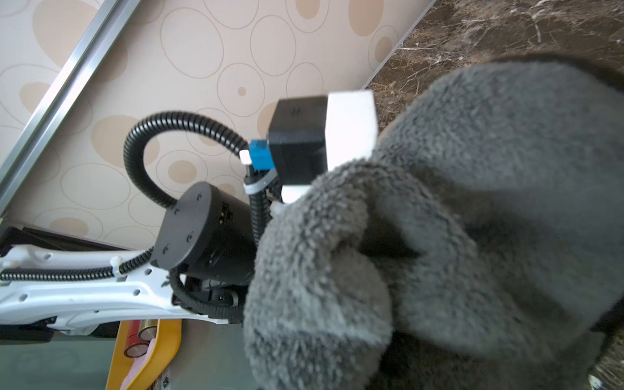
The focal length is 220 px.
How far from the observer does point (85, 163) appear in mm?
419

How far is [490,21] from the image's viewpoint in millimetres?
417

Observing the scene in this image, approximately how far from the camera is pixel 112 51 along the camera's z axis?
36.1cm

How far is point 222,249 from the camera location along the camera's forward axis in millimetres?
146

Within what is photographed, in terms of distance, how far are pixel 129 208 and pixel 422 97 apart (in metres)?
0.63

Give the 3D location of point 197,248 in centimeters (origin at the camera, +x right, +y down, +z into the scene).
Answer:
(-6.9, 3.1, 13.3)

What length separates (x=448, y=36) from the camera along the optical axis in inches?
18.25

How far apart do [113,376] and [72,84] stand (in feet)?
2.33

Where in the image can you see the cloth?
(473, 203)

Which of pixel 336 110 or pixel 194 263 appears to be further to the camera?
pixel 194 263

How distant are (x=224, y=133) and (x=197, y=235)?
0.06 metres

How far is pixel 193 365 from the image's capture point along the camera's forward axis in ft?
1.73

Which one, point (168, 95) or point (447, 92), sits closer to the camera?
point (447, 92)

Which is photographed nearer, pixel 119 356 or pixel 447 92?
pixel 447 92

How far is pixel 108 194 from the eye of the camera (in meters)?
0.46

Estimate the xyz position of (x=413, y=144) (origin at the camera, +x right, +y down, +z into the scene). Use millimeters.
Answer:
(29, -13, 62)

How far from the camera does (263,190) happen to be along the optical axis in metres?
0.12

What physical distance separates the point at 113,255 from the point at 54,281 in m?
0.05
